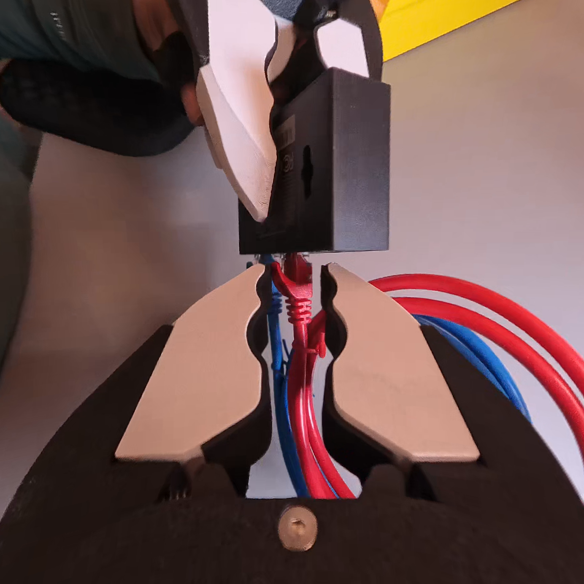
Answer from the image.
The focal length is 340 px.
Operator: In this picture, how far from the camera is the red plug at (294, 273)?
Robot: about 13.3 centimetres
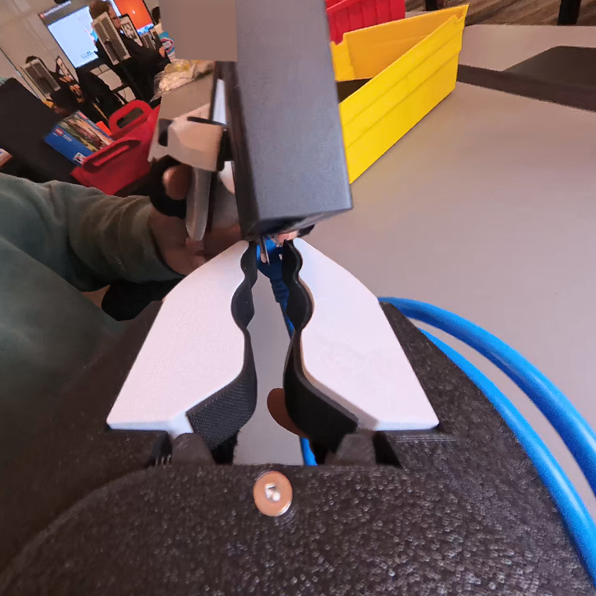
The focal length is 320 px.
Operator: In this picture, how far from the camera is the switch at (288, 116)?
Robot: about 8.1 centimetres
